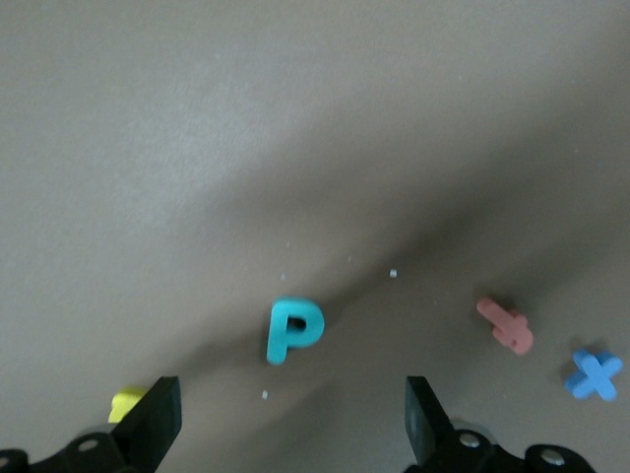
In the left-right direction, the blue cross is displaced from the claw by 6.3 inches to the right.
